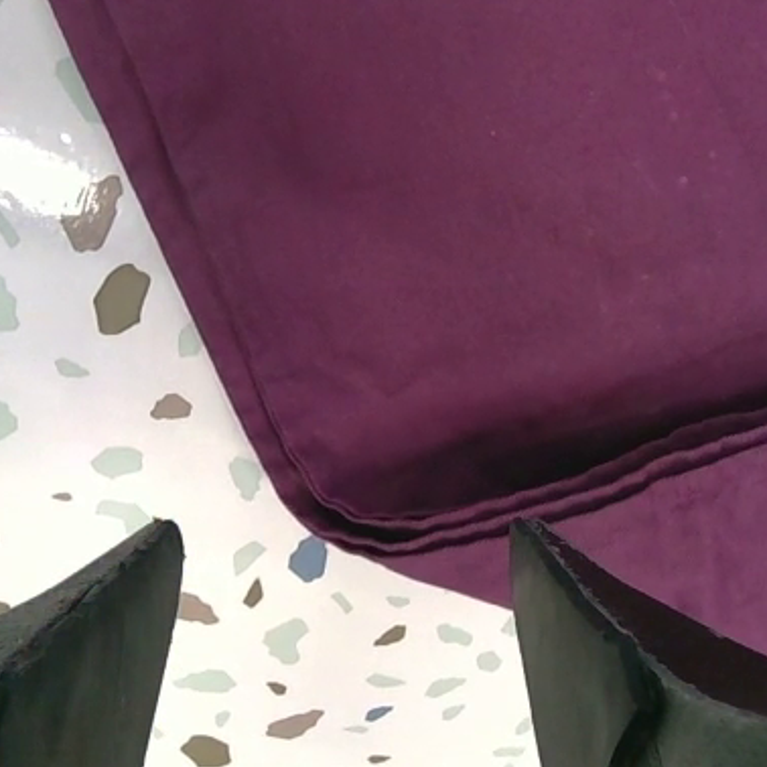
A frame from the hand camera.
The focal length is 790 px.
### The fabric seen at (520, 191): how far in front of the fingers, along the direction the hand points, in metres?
0.098 m.

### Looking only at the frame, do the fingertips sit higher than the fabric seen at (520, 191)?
No.

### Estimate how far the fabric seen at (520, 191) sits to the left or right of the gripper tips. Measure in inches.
Right: 1.7 in.

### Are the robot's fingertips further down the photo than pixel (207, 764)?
No.

